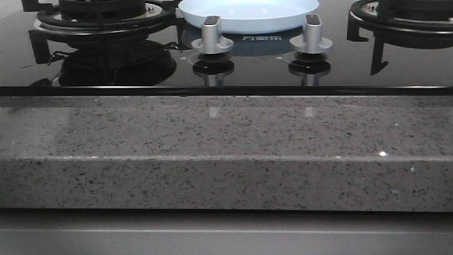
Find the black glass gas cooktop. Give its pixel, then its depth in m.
(180, 56), 0.843 m
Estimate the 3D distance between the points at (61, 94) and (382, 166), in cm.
25.4
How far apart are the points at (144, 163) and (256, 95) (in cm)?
11.2
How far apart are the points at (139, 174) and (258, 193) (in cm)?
7.6
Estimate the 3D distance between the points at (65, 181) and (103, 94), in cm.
9.1
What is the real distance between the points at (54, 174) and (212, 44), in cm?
17.1
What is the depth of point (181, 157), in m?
0.236
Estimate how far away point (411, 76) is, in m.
0.853
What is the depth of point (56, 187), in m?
0.245
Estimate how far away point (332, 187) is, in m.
0.241
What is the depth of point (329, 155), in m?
0.235
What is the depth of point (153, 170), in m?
0.239
